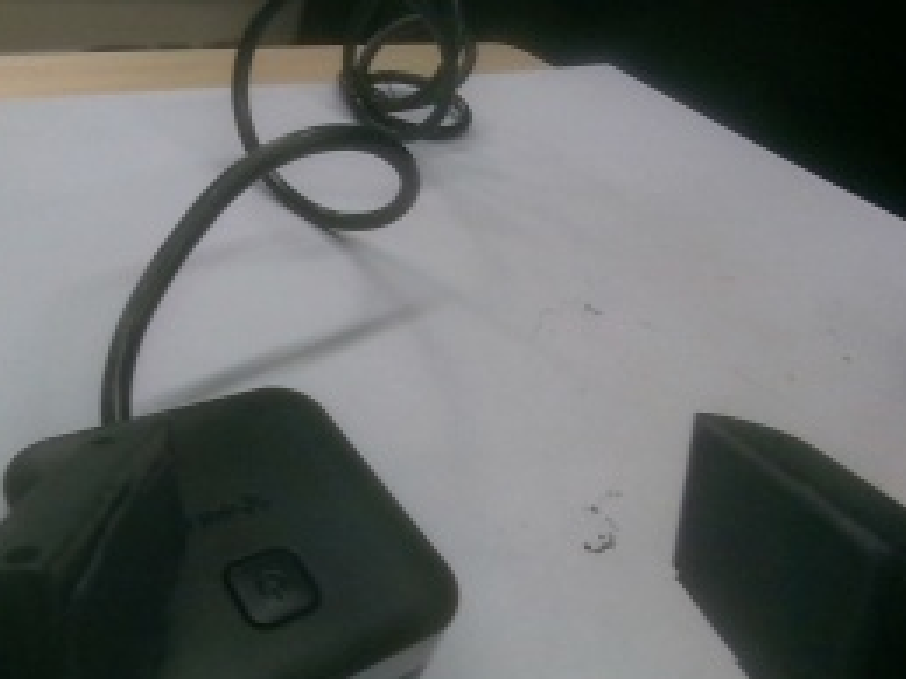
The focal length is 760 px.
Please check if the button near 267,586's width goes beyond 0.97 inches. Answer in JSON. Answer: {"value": false}
